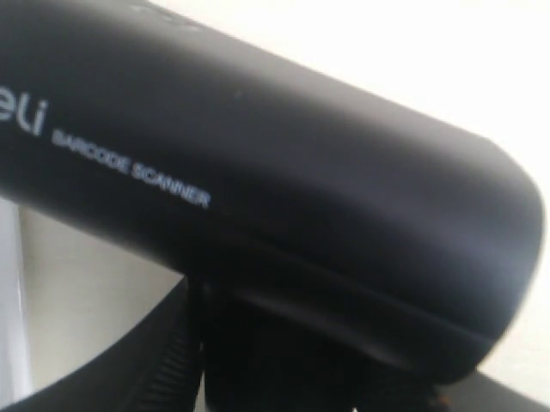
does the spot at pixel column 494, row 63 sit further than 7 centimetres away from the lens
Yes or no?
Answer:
Yes
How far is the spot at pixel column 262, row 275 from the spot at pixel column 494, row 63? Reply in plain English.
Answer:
~12 centimetres
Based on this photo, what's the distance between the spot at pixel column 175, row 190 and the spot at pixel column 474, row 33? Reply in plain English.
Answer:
Around 12 centimetres, point to point.
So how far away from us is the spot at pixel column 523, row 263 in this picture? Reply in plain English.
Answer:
Roughly 6 centimetres from the viewpoint.
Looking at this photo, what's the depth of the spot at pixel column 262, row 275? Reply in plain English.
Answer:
Approximately 6 centimetres.
